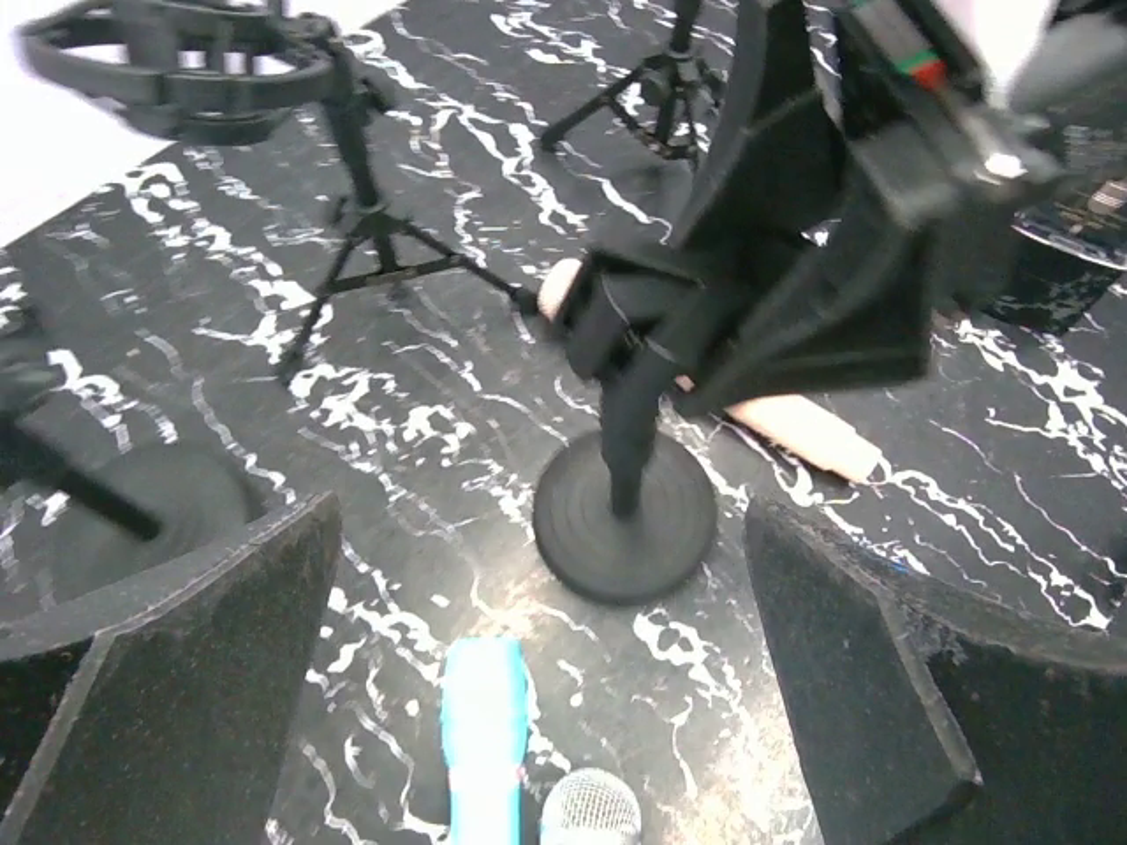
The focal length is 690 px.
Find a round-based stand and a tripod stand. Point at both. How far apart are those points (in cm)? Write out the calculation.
Round-based stand: at (617, 562), depth: about 40.3 cm
Tripod stand: at (675, 74), depth: about 45.0 cm
Difference in the image plane: about 31.3 cm
Depth difference = 45.0 - 40.3 = 4.7 cm
Straight-line distance = sqrt(difference in the image plane^2 + depth difference^2) = sqrt(31.3^2 + 4.7^2) = 31.7 cm
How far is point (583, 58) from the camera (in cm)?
58.1
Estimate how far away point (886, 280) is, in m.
0.16
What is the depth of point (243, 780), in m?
0.10
